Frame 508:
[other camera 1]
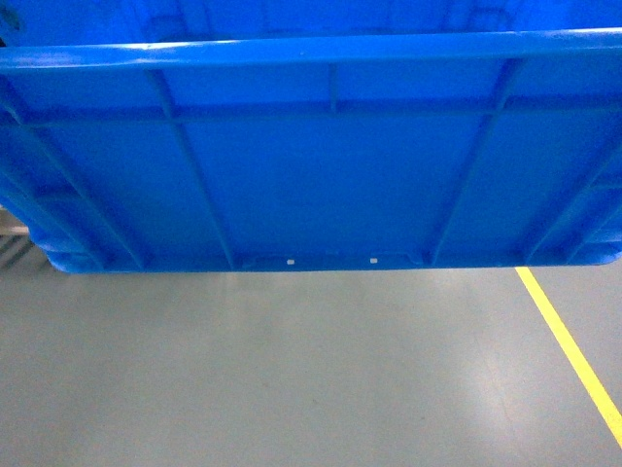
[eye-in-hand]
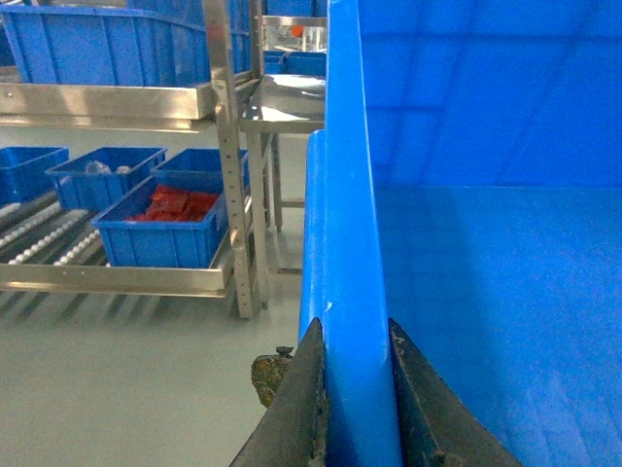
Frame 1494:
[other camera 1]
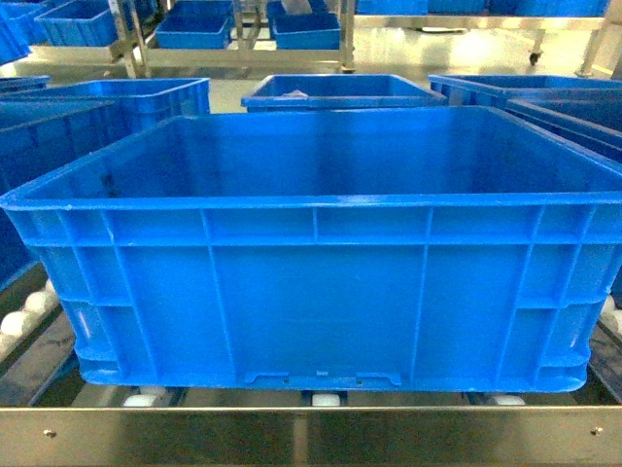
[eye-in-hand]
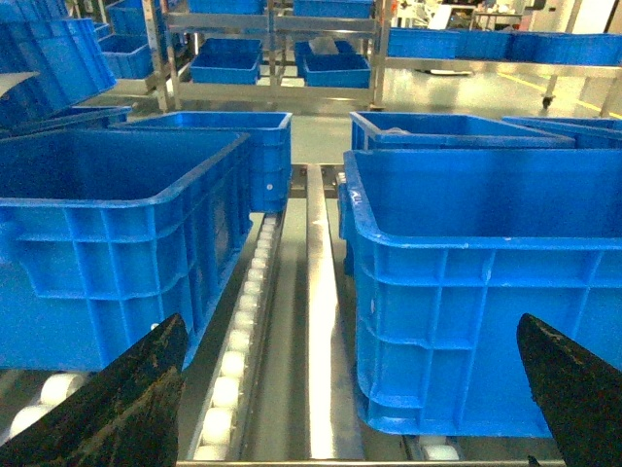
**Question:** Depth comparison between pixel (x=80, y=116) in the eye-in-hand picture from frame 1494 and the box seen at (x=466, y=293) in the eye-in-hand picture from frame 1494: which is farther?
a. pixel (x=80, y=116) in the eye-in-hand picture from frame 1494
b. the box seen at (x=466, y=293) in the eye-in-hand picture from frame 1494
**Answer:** a. pixel (x=80, y=116) in the eye-in-hand picture from frame 1494

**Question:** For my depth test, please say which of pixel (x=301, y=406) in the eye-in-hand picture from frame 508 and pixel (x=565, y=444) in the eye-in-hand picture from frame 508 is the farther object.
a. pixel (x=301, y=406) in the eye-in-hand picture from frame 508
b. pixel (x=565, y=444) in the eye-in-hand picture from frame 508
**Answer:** b. pixel (x=565, y=444) in the eye-in-hand picture from frame 508

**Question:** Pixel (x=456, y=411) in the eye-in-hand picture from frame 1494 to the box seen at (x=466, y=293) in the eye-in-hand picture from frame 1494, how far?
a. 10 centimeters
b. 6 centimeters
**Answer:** a. 10 centimeters

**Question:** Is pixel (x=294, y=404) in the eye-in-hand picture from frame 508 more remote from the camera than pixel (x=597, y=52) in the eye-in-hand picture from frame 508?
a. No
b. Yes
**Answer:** a. No

